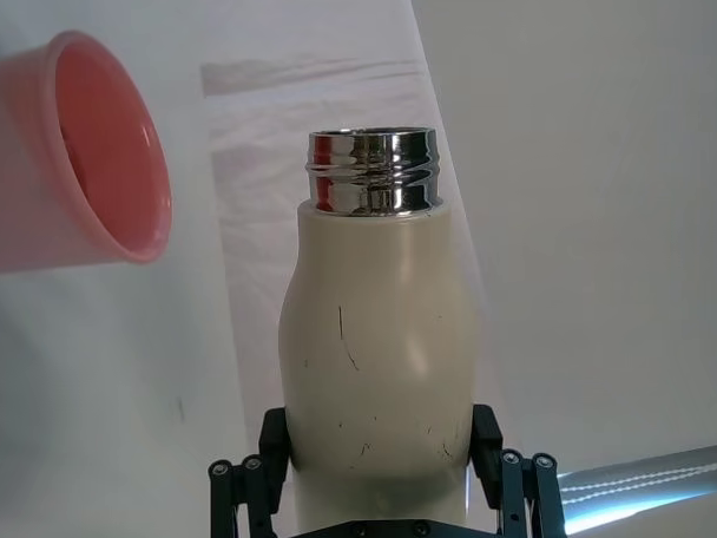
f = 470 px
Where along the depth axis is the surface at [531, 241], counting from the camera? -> ~81.5 cm.
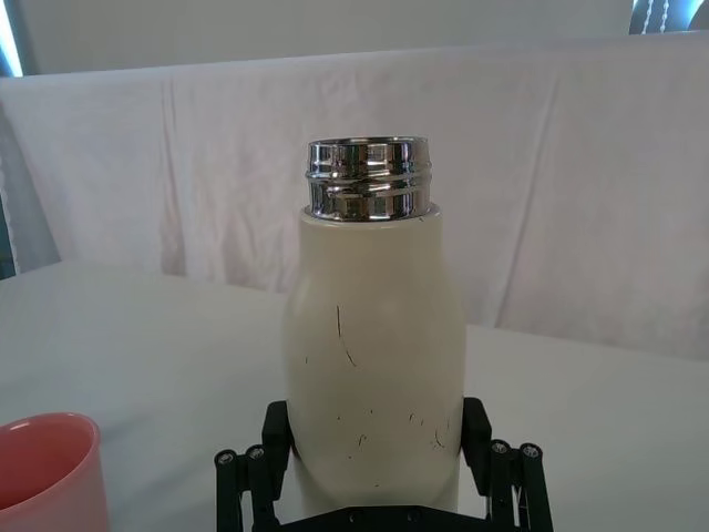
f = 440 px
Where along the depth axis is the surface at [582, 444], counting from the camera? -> ~32.3 cm.
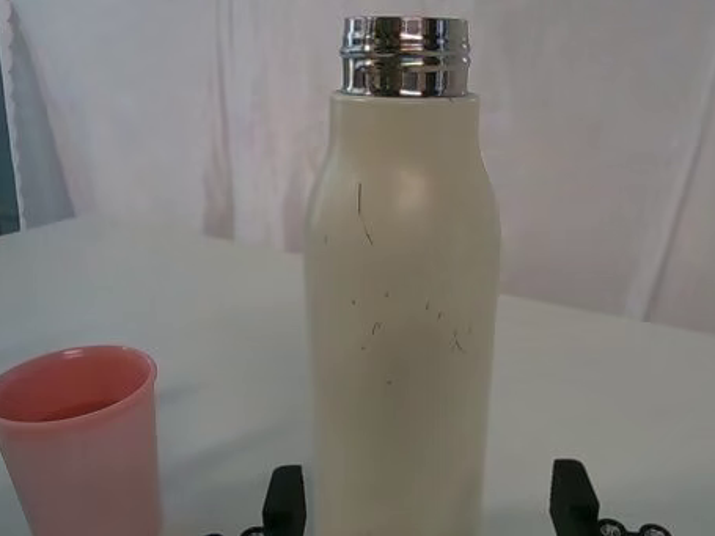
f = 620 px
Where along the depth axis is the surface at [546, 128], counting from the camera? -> ~56.8 cm.
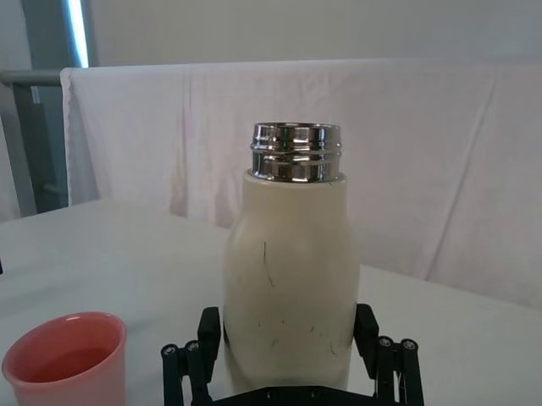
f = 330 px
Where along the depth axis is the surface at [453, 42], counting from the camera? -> ~65.5 cm.
